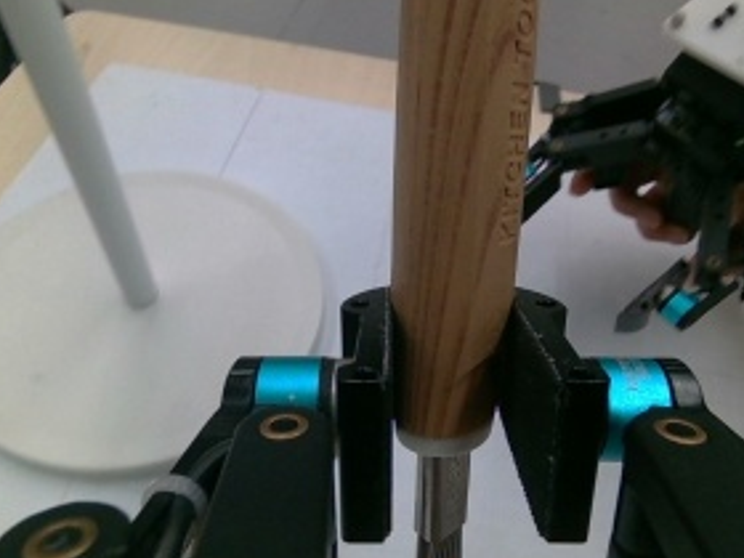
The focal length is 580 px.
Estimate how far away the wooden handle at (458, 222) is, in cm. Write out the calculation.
True size ≈ 1.8 cm
Edge pixels: (394, 219), (519, 225)
Size in pixels = √((519 − 394)² + (225 − 219)²) = 125 px
Distance = focal length × true size ÷ size in pixels = 580 × 1.8 ÷ 125 = 8.4 cm
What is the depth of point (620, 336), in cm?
36.5
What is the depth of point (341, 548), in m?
0.275
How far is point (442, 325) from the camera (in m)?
0.082
